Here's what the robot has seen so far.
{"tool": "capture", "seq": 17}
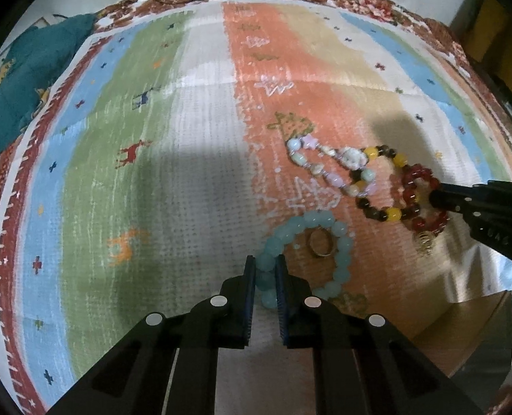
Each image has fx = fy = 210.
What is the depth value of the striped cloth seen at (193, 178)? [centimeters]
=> 14.9cm
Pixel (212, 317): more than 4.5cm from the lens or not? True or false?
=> True
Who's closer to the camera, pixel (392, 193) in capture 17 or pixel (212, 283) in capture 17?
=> Pixel (212, 283) in capture 17
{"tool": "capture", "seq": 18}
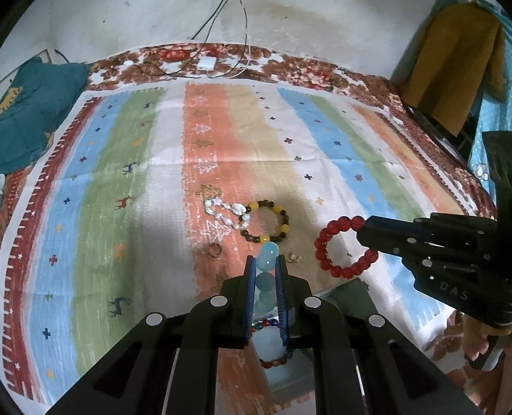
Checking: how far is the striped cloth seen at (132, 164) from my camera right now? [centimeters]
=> 33.5cm
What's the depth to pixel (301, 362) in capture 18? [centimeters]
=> 19.4cm
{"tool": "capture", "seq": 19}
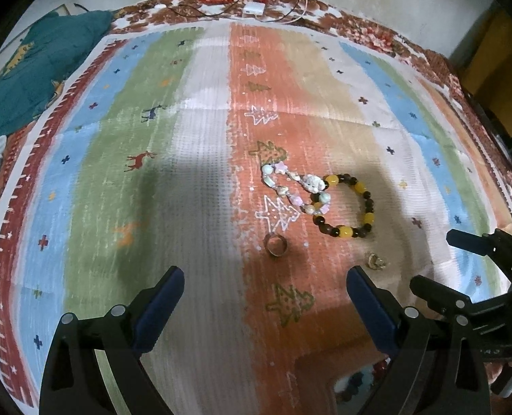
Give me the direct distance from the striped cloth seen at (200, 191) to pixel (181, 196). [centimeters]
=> 1.9cm
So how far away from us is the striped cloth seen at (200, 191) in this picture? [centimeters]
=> 19.3cm
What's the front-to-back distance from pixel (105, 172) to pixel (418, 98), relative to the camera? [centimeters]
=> 20.5cm
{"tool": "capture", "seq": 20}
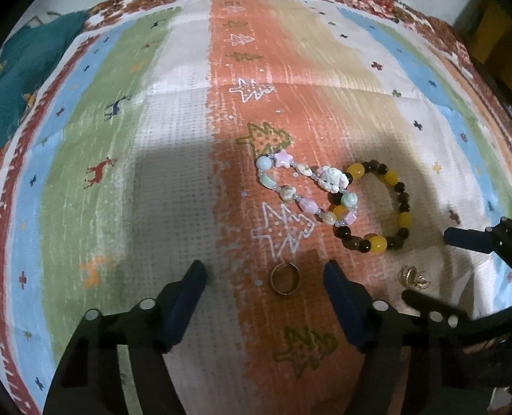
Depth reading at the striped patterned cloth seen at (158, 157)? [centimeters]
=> 14.6cm
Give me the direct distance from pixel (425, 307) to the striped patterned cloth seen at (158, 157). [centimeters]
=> 21.6cm
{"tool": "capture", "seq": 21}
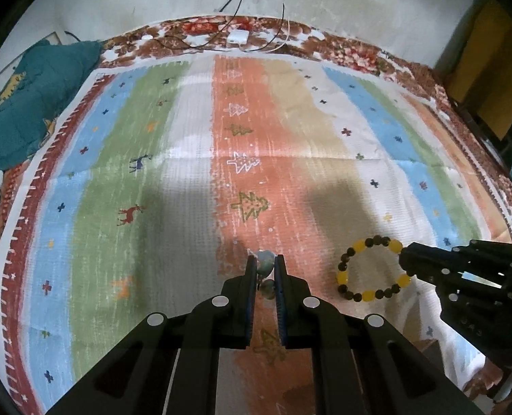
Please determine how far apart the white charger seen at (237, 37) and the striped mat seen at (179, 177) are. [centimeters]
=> 64.3cm
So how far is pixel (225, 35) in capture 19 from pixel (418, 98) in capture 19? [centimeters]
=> 53.4cm
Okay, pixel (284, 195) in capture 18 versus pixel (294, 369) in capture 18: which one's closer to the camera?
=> Pixel (294, 369) in capture 18
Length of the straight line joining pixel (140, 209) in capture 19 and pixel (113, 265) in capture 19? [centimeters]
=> 5.9cm
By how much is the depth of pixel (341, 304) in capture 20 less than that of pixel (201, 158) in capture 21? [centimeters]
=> 18.1cm
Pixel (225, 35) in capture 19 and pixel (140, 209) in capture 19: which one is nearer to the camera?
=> Pixel (140, 209) in capture 19
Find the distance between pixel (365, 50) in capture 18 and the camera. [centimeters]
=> 84.6cm
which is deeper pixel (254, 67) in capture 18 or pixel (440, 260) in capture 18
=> Pixel (254, 67) in capture 18
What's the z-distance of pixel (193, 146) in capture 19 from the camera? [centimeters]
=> 21.4cm
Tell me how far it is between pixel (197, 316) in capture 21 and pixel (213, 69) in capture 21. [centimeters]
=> 51.7cm
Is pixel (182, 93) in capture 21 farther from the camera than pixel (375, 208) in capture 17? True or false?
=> True
